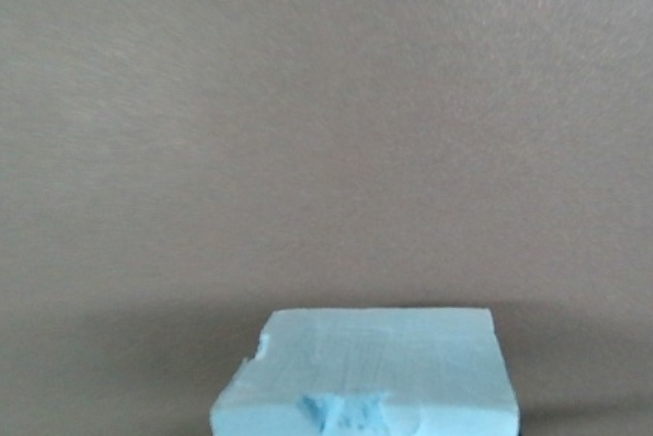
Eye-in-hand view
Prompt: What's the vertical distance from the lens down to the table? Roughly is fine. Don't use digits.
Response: Twenty-one centimetres.

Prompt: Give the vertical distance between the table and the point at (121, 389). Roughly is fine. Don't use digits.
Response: Zero centimetres.

